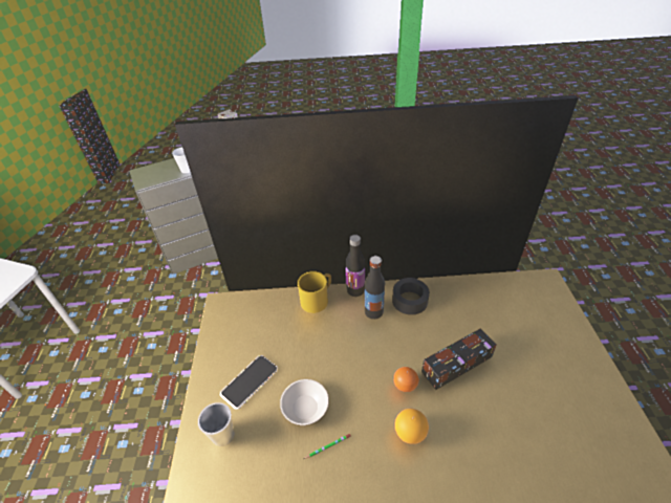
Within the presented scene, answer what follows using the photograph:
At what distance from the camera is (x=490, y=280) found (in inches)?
56.72

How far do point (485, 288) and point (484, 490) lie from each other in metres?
0.627

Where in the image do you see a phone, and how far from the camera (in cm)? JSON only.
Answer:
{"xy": [249, 381], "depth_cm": 119.4}

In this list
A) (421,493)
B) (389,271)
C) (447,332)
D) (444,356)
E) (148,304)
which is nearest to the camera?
(421,493)

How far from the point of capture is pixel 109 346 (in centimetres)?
218.7

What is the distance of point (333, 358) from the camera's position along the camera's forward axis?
1.246 meters

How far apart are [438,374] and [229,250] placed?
910mm

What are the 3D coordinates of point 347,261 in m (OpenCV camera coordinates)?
(0.037, 0.031, 1.326)

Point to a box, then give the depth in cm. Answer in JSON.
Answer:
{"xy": [458, 358], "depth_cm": 115.5}

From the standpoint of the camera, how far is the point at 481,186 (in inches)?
59.04

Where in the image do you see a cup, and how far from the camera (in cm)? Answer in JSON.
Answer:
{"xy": [215, 422], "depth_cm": 109.2}

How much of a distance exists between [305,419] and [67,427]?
1.384 m

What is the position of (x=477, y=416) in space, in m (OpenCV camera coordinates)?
(0.365, 0.424, 1.105)

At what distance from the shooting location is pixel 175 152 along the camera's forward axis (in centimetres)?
219.6

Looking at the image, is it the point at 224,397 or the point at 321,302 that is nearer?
the point at 224,397

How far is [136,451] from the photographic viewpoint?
179.7 cm

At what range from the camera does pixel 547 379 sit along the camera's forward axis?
3.841ft

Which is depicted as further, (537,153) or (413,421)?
(537,153)

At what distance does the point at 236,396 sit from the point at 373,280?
0.495 metres

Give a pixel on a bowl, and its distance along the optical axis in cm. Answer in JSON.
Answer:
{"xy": [304, 401], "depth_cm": 114.9}

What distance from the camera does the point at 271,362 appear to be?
1238 millimetres
